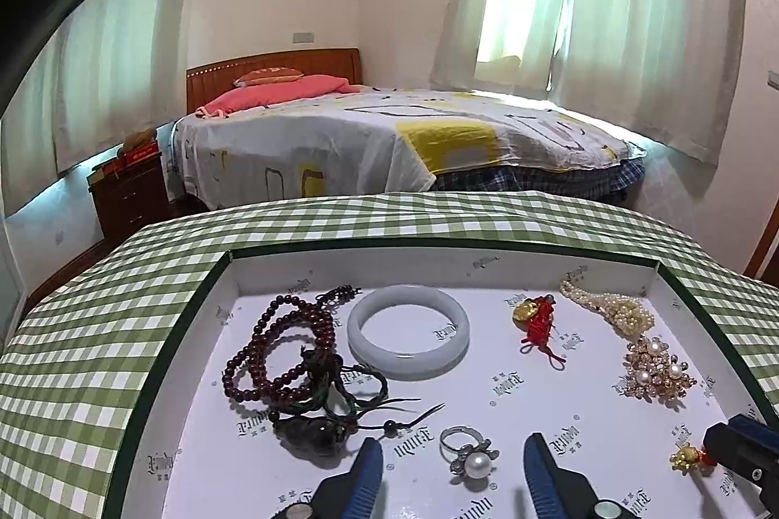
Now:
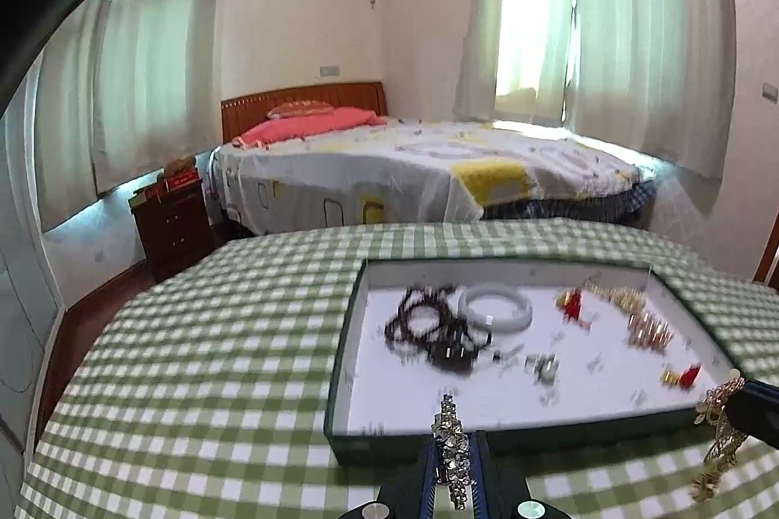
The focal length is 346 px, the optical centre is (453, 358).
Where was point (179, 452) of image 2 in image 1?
out of view
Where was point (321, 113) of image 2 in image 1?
[289, 80]
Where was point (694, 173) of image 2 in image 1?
[687, 156]
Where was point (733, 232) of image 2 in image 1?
[725, 221]
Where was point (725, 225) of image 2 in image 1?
[718, 213]
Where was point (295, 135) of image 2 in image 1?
[259, 102]
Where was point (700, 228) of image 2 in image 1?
[689, 213]
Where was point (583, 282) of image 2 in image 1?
[558, 282]
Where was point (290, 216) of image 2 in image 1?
[237, 189]
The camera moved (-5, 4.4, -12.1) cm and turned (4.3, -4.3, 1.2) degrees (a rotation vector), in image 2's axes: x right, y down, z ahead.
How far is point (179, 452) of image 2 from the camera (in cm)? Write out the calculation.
Same point in image 1: out of view, so can't triangulate
Depth ~ 18.4 cm
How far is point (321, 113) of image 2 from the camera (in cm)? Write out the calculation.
Same point in image 1: (289, 80)
Lens distortion: too large to triangulate
Depth ~ 164.0 cm
